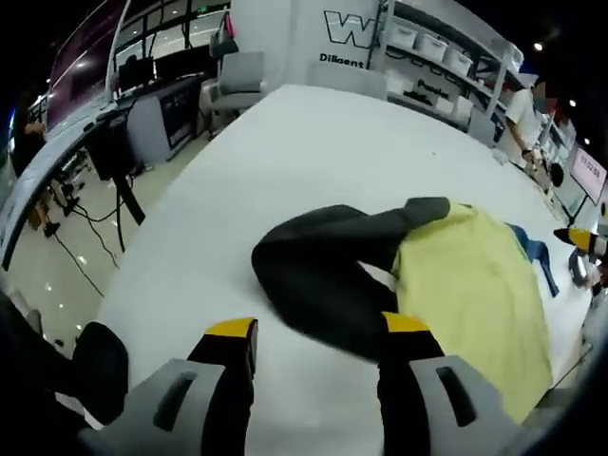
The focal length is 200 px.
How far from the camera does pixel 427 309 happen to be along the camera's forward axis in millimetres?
149

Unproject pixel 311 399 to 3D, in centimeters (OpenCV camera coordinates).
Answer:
(0.2, 11.9, 10.2)

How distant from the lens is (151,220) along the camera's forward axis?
186 millimetres

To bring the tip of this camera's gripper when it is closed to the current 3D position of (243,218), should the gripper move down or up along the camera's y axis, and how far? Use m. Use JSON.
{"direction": "up", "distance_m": 0.060}

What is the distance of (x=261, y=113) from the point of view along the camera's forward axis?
0.43 metres

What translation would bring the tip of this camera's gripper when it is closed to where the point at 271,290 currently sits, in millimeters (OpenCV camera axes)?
(-24, -6, 15)

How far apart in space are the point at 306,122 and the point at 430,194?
0.30 m

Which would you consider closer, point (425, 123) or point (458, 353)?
point (458, 353)

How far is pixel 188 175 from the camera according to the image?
24.5 centimetres

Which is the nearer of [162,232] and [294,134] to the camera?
[162,232]

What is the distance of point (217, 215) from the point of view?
202 millimetres

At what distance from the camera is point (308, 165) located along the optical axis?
28.2 cm

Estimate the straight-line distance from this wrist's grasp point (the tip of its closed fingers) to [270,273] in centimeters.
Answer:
3.4

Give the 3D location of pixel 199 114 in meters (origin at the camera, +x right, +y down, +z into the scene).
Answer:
(-1.167, -1.211, 1.674)

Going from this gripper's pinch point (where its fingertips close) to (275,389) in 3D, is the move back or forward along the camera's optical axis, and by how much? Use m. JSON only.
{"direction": "back", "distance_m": 0.019}

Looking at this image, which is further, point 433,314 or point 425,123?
point 425,123

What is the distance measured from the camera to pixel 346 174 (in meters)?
0.28

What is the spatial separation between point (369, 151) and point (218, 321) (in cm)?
34.9

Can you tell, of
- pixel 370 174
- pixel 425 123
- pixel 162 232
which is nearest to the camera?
pixel 162 232

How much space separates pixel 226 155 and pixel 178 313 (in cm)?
24.2

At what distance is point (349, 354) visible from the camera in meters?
0.13

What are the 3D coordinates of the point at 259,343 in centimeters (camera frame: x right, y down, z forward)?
(-3.5, 8.4, 12.7)

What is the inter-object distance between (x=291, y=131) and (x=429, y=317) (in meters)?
0.38

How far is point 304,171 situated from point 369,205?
100mm

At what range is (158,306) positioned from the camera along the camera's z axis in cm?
12.8

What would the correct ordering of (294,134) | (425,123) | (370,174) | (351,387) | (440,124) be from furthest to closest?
(440,124) > (425,123) > (294,134) > (370,174) > (351,387)

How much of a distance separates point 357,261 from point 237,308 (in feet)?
0.37
